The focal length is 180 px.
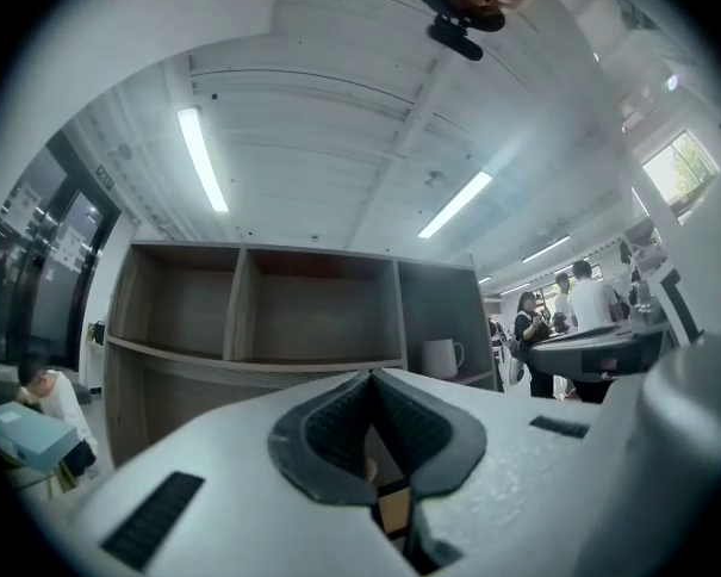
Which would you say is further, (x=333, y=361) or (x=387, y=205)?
(x=387, y=205)

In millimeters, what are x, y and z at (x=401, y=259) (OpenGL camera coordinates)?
(90, 65, -392)

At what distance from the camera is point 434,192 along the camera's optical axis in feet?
7.052

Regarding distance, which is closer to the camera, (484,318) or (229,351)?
(229,351)

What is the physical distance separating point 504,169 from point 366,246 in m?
2.550

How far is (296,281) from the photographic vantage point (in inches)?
17.66

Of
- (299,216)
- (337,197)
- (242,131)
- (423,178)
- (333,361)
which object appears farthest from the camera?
(299,216)

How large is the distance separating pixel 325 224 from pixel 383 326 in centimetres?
269.5

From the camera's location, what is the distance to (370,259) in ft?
1.241

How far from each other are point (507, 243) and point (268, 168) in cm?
447.3

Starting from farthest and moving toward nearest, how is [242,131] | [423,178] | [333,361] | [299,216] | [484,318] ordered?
[299,216] > [423,178] > [242,131] > [484,318] > [333,361]

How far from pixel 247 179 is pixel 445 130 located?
2.317m

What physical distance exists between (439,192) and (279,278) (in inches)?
98.26

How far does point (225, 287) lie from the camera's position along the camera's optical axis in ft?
1.272

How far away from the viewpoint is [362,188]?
2.120 m

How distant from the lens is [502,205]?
7.467 feet

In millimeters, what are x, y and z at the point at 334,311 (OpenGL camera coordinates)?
(-66, -59, -451)

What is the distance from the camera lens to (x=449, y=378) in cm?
36.5

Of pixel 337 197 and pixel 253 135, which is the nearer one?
pixel 253 135

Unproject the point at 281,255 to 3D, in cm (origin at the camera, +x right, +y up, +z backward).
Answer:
(-16.0, 6.6, -34.5)

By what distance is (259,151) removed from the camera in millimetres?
1499

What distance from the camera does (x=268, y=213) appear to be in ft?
8.015

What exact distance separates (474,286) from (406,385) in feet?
1.520
